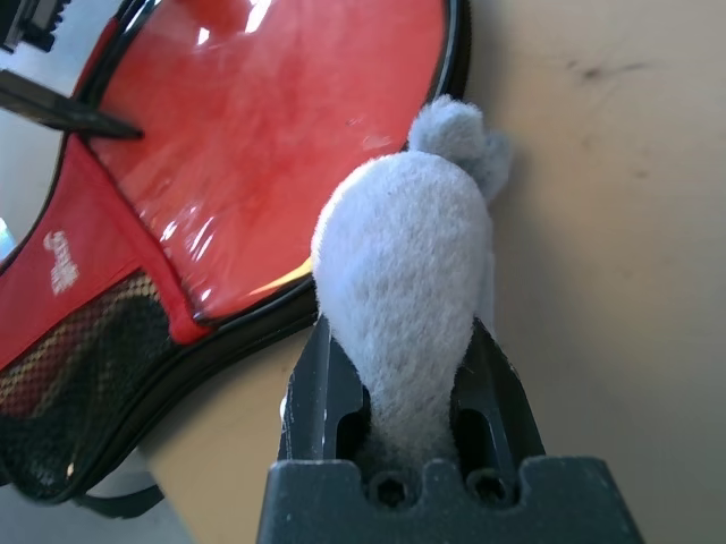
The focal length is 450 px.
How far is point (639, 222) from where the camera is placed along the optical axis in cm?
12.7

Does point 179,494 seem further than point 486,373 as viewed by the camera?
Yes

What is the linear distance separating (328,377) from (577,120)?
0.366ft

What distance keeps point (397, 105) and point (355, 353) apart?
3.88 inches

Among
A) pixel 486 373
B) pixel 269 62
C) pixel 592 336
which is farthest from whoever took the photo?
pixel 269 62

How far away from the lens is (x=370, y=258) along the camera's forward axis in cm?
9.3

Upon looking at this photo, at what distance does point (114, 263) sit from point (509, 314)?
0.162 meters

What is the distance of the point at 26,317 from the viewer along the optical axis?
0.683ft

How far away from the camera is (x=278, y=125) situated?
0.565 ft

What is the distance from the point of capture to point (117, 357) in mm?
182

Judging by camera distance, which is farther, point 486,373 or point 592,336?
point 592,336

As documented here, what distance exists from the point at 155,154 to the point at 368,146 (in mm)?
102

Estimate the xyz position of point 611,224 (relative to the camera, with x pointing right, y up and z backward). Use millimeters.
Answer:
(75, 14, -130)

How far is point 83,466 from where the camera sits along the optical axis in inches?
7.10

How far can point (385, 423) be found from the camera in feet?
0.279

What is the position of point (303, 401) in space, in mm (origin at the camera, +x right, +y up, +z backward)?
(-10, -25, -86)

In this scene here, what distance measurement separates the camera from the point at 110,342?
7.24 inches

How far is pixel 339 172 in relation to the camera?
158 mm

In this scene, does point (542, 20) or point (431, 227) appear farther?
point (542, 20)

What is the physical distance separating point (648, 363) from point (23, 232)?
0.918ft

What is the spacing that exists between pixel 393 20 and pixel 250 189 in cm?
8.1

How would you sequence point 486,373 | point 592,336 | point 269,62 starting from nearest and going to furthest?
point 486,373
point 592,336
point 269,62

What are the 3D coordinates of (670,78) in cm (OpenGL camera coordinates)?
(9.2, 5.7, -12.8)
